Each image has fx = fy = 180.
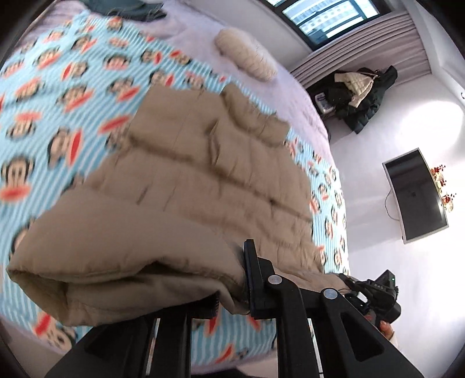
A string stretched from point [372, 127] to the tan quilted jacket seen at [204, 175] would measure 78.0 inches.
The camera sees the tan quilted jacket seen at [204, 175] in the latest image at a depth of 12.7 inches.
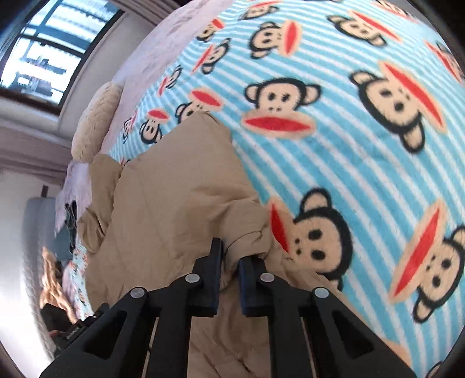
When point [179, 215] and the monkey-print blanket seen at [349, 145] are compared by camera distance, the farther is point [179, 215].
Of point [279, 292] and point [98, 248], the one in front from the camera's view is point [279, 292].
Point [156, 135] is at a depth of 10.5 inches.
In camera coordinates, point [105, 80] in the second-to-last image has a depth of 9.9 inches.
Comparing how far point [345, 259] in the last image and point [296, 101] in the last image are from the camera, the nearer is point [345, 259] in the last image.
